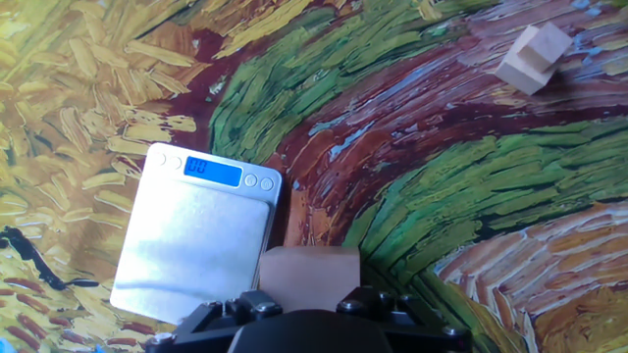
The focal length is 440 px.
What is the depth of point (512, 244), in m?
0.303
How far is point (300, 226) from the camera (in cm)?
32.2
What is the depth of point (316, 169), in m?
0.324
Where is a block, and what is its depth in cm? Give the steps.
Pixel: (548, 44)
Edge pixels: (534, 36), (557, 58)
Apparent size = sqrt((557 - 534)^2 + (58 - 36)^2) = 32 px
True size ≈ 1.9 cm
Depth = focal length * true size / apparent size = 440 * 1.9 / 32 = 26.1 cm
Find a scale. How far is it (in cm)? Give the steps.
Pixel: (208, 195)
Edge pixels: (175, 324), (217, 157)
Apparent size = sqrt((217 - 175)^2 + (324 - 157)^2) = 172 px
True size ≈ 12.2 cm
Depth = focal length * true size / apparent size = 440 * 12.2 / 172 = 31.2 cm
